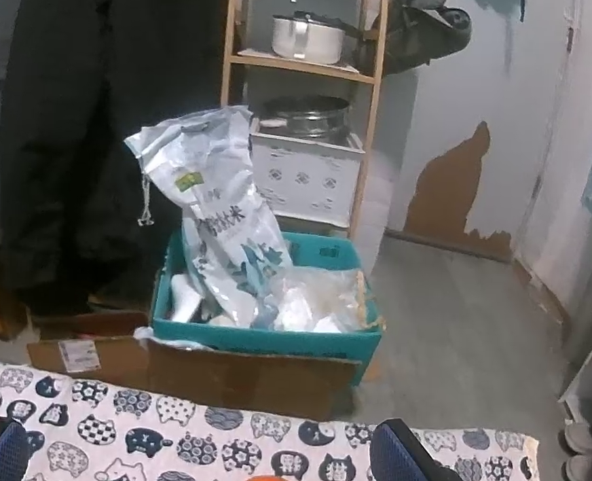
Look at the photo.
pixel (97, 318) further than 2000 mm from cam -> No
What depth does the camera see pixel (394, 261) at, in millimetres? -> 1612 mm
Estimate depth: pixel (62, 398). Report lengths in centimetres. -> 37.4 cm
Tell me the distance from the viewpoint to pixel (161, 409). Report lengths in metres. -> 0.400 m
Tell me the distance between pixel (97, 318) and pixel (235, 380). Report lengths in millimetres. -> 387 mm
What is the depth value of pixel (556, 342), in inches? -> 53.2 in
